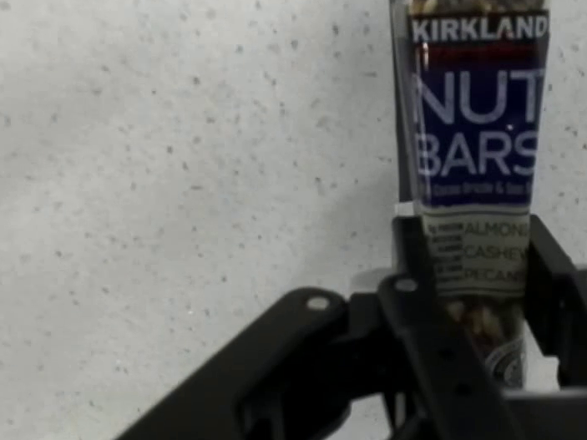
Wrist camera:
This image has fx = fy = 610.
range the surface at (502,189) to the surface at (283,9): 9.3 centimeters
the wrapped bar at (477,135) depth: 12.9 centimeters
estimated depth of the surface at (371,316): 12.5 centimeters
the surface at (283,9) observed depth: 18.7 centimeters
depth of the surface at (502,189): 13.5 centimeters
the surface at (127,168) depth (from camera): 21.7 centimeters
